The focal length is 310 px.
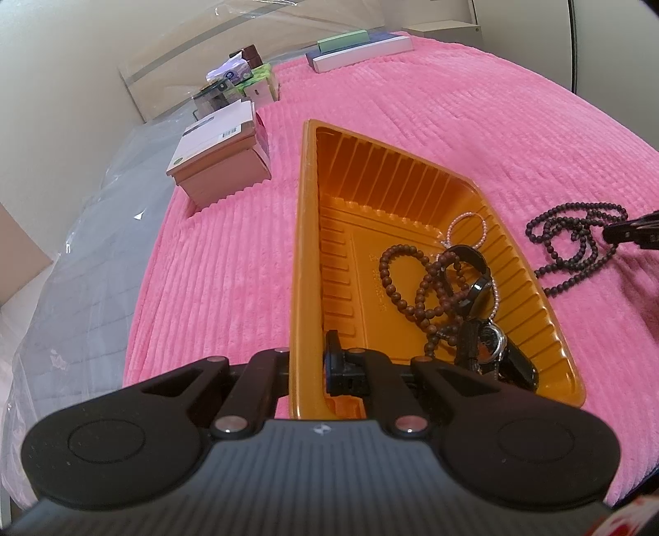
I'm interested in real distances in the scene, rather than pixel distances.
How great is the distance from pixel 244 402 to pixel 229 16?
75.90 inches

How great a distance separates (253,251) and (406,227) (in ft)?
0.664

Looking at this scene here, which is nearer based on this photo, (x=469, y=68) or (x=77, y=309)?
(x=77, y=309)

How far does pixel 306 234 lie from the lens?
6.14 inches

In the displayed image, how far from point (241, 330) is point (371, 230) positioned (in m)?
0.175

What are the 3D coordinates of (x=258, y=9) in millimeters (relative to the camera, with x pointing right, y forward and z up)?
(-362, 1225, 1446)

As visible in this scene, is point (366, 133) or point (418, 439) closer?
point (418, 439)

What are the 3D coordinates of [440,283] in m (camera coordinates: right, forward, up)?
(0.102, 0.252, -0.014)

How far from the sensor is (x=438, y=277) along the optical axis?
256 mm

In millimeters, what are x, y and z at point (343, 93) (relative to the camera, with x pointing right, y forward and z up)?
(50, 675, 435)

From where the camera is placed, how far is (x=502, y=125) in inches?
16.45

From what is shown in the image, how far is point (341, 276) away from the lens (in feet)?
0.744

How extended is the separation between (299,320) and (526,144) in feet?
1.514

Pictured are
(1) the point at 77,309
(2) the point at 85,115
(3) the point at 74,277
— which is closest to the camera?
(1) the point at 77,309

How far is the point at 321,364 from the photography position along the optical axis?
4.30 inches

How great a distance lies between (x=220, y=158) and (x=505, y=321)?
45.9cm

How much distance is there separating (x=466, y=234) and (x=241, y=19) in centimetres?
177.5

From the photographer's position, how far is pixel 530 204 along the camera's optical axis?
0.299 meters

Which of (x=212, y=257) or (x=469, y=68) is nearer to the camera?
(x=212, y=257)

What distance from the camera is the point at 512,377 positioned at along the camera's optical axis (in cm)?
18.4

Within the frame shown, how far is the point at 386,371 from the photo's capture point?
0.089 meters

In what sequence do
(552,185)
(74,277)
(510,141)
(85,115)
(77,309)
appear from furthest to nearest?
(85,115), (74,277), (77,309), (510,141), (552,185)

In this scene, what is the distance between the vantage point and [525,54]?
3.885 ft
